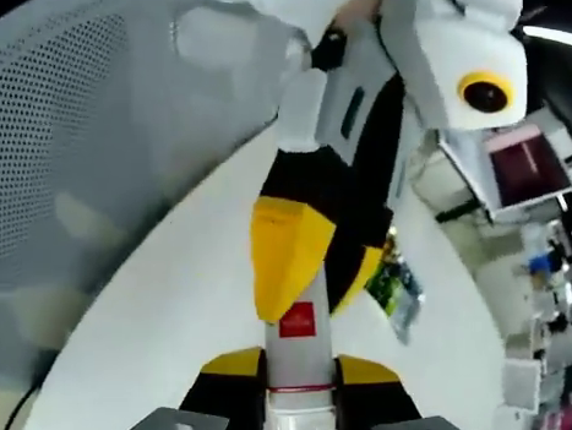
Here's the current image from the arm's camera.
Q: Need the farther of pixel (354, 289) and pixel (508, 163) from the camera.
A: Pixel (508, 163)
Q: What depth does the camera see pixel (156, 357) at? I need it in centimeters.
A: ~17.8 cm
Q: How far does the camera sit from pixel (348, 348)? I need it in centimeters.
A: ~28.4 cm
Q: Depth estimate for pixel (310, 234), please. I need it in centimeters.
A: ~8.9 cm
